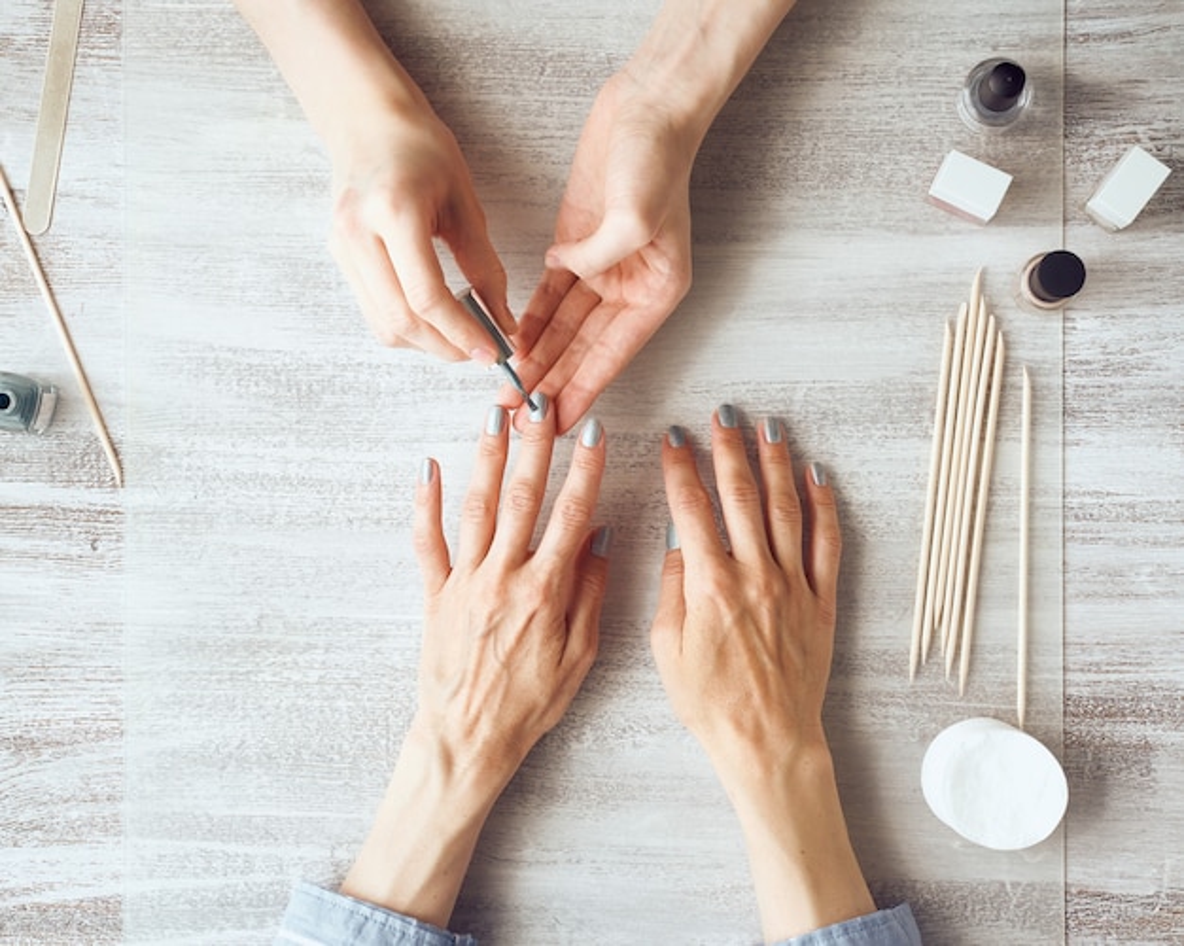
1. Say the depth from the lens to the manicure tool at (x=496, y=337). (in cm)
About 60.4 centimeters.
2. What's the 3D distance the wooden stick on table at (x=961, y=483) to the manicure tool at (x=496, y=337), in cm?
About 22.5 centimeters.
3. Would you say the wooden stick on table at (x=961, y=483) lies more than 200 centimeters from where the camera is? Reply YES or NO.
NO.
